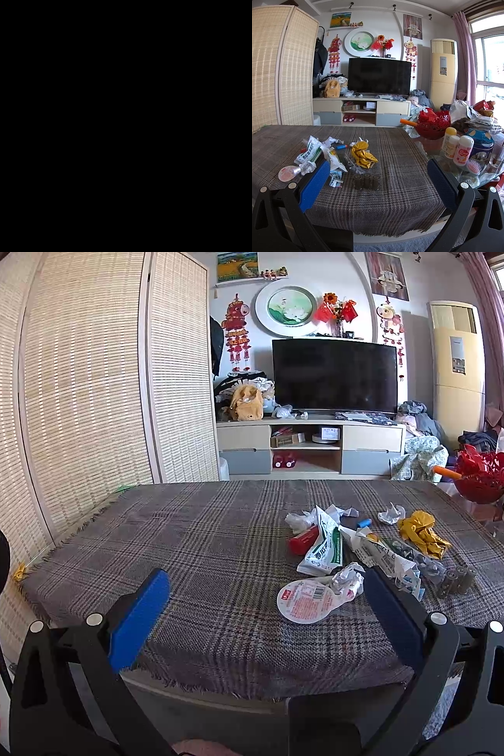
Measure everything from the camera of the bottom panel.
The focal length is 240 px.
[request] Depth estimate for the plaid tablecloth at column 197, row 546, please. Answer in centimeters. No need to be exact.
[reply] Depth: 41 cm.
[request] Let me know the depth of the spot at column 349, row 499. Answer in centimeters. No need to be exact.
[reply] Depth: 54 cm.
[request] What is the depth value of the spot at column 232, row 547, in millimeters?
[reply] Around 400 mm.
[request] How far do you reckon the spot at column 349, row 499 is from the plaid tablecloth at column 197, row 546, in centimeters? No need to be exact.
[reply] Best guess: 36 cm.
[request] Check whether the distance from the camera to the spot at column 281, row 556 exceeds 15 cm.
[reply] yep
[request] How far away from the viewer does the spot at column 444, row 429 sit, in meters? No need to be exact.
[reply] Estimated at 1.41 m.
